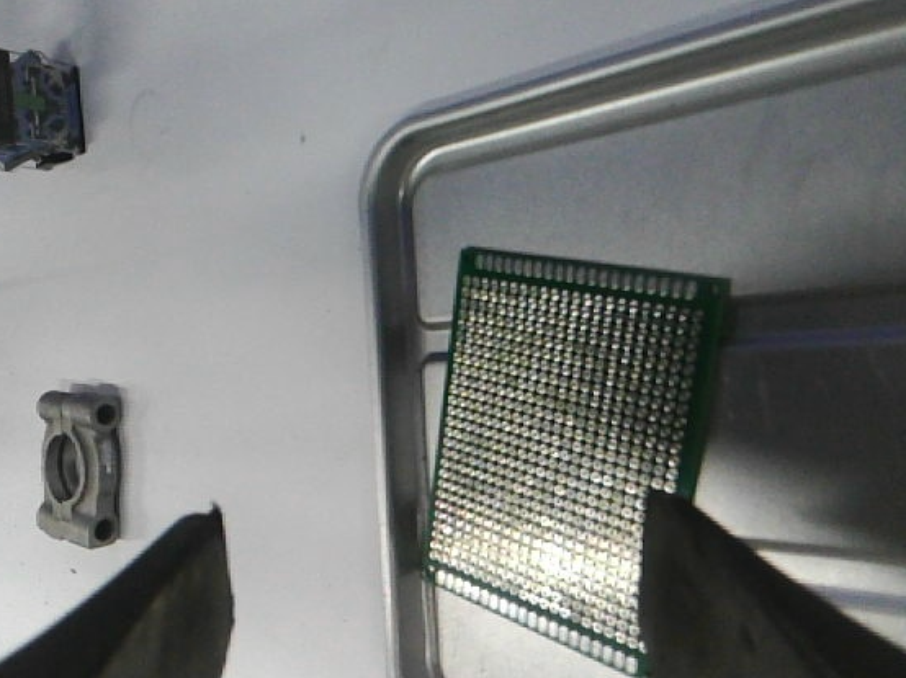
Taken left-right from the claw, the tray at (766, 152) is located 5.8cm right.
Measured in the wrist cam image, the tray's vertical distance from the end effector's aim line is 5.3cm up.
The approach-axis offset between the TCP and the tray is 4.8cm.
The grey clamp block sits 28.3cm from the camera.
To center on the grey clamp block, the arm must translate left.
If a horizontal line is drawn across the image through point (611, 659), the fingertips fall above it.
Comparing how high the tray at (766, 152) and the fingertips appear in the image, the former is higher.
